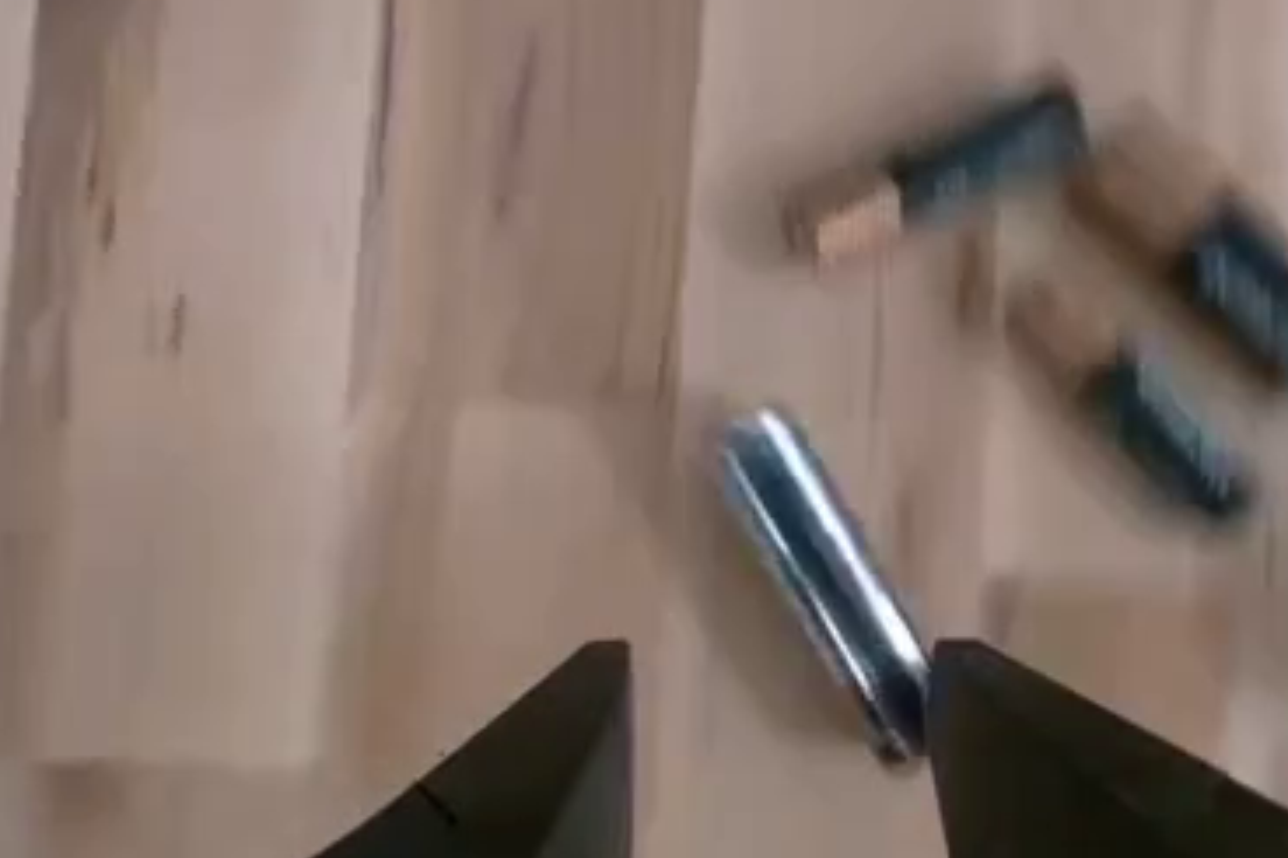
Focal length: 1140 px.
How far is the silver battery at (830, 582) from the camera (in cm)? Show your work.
Real size ≈ 1.2 cm
Edges: (793, 604), (869, 560)
Apparent size = √((869 − 793)² + (604 − 560)²) = 88 px
Distance from the camera = focal length × real size ÷ apparent size = 1140 × 1.2 ÷ 88 = 15.5 cm
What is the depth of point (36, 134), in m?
0.148
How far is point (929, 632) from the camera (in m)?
0.158
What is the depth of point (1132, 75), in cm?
16.7
